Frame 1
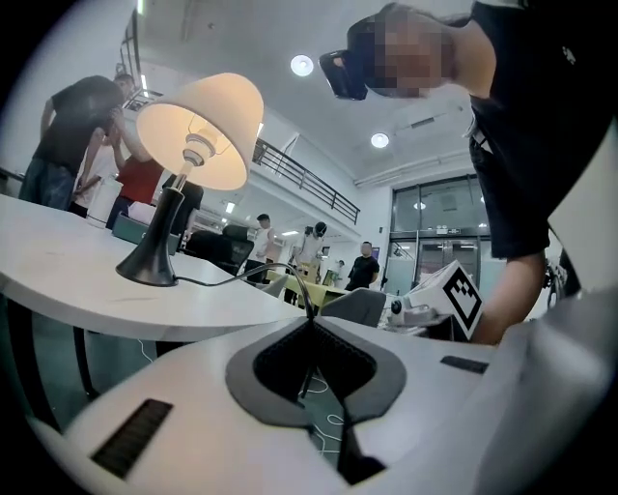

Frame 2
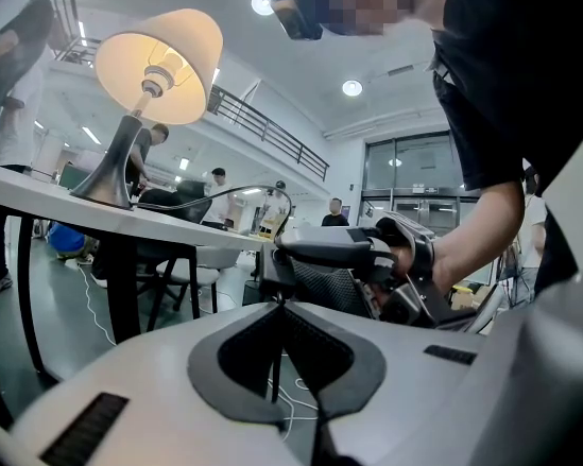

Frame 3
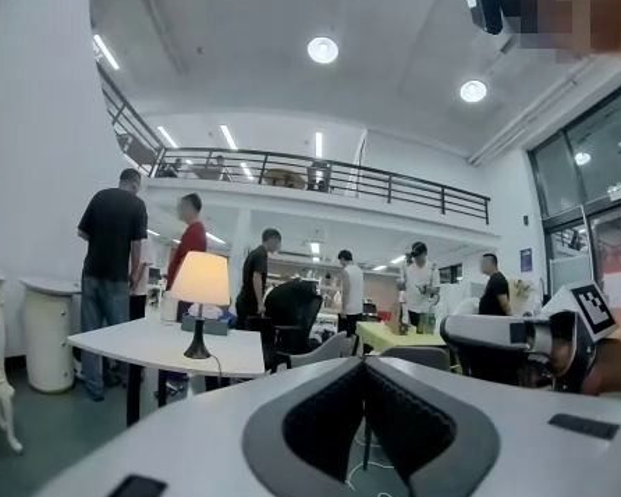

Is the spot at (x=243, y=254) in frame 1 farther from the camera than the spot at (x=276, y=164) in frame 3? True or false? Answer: false
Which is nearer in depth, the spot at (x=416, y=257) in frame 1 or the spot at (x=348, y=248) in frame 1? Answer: spot at (x=416, y=257) in frame 1
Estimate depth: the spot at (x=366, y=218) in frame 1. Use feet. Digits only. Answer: 16.1
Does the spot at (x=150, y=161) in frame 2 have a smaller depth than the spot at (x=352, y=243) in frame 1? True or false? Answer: true
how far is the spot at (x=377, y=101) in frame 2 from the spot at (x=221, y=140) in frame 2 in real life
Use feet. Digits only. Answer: 14.1
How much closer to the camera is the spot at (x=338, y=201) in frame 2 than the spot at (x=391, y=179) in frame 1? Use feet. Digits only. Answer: 5.5
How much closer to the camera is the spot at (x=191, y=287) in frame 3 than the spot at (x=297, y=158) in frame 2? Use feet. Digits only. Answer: 11.7
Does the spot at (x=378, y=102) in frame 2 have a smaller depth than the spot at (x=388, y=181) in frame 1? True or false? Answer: true
